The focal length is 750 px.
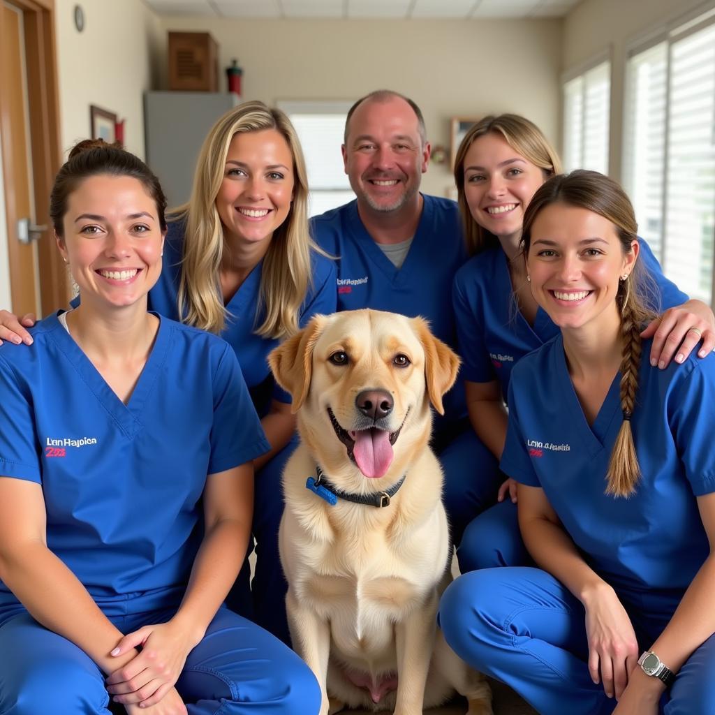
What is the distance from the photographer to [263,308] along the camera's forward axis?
2170 millimetres

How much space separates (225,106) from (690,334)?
18.9ft

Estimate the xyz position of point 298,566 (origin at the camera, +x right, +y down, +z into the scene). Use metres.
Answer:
(-0.13, 0.44, 1.60)

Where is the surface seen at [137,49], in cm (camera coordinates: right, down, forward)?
(-184, -257, 630)

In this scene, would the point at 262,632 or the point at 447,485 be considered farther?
the point at 447,485

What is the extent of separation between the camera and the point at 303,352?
165 cm

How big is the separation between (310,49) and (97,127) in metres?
2.69

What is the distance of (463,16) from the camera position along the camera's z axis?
7.13 m

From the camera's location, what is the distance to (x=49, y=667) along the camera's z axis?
1234 mm

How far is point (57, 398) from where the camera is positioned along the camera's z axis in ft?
4.93

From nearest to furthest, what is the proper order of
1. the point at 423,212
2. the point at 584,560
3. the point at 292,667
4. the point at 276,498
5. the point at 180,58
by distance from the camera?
the point at 292,667, the point at 584,560, the point at 276,498, the point at 423,212, the point at 180,58

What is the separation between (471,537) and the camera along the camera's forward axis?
188 cm

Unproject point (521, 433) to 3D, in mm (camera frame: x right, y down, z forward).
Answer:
(377, 175, 1729)

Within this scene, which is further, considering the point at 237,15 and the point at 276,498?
the point at 237,15

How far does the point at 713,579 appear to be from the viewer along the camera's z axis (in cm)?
136

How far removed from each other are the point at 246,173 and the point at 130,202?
2.16ft

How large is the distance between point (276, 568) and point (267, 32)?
20.5 feet

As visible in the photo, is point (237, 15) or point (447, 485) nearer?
point (447, 485)

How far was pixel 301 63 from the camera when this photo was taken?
7.20m

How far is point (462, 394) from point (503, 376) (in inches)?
9.4

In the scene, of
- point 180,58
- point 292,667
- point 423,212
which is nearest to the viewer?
point 292,667

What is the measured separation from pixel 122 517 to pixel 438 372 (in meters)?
0.74

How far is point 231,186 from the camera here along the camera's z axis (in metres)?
2.12
